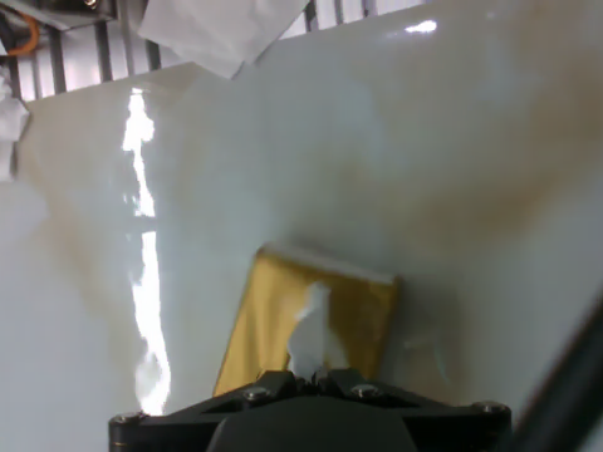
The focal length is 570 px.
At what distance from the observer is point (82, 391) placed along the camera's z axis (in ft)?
1.442

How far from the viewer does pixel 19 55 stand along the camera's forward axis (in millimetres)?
450

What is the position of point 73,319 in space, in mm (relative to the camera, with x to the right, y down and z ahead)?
(-173, 71, 441)

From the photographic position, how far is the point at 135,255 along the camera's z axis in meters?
0.427

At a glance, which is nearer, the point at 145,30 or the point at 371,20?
the point at 371,20

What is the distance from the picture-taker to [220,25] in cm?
40.2

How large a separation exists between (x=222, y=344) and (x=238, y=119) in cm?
16.1

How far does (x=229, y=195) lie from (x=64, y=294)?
0.503 ft

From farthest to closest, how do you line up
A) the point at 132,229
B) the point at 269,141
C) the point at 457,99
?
the point at 132,229, the point at 269,141, the point at 457,99

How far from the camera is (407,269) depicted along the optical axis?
376mm

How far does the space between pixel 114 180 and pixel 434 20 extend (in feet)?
0.834

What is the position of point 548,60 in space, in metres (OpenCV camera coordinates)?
(0.154, -0.103, 0.349)

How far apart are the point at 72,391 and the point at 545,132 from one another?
0.386 meters

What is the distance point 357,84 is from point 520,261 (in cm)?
15.8

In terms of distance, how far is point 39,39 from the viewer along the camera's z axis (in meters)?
0.445

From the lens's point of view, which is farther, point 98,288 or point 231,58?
point 98,288

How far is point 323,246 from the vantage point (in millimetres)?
390

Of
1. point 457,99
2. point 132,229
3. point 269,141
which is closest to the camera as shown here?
point 457,99

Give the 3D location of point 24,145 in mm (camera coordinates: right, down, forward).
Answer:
(-214, -63, 449)

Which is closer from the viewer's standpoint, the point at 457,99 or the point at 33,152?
the point at 457,99

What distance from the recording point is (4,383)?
17.99 inches

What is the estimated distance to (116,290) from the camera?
431 mm

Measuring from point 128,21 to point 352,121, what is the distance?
0.609 feet
